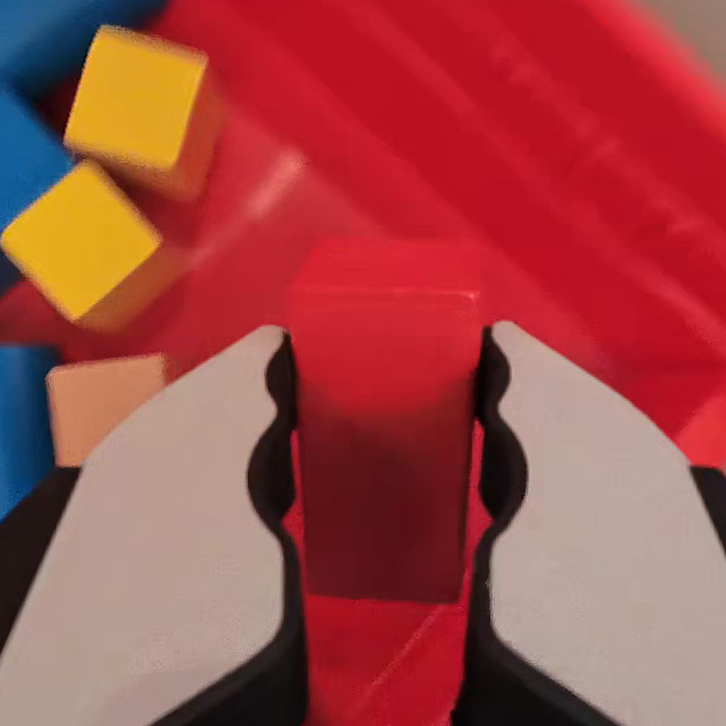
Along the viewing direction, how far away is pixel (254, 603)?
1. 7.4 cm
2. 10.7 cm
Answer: 1. 7.4 cm
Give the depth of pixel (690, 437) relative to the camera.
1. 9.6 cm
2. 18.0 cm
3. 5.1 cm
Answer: 2. 18.0 cm
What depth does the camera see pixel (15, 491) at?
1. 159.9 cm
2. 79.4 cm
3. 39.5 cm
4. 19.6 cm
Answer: 4. 19.6 cm
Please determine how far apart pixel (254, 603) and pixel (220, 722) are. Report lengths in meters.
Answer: 0.012 m.
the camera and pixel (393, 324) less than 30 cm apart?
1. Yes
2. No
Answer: 1. Yes
